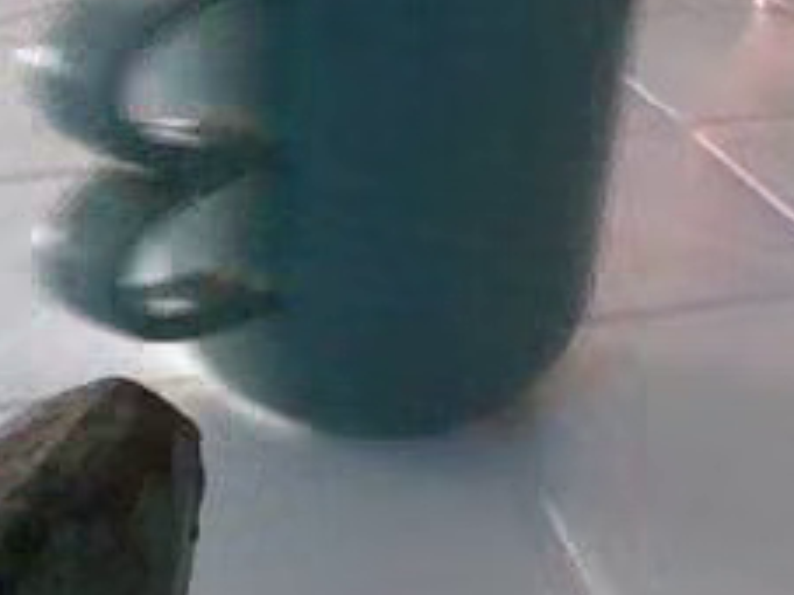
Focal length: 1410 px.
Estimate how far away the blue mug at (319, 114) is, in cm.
20.1
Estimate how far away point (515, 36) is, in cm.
19.2
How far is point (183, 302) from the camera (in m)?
0.200
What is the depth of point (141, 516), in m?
0.087
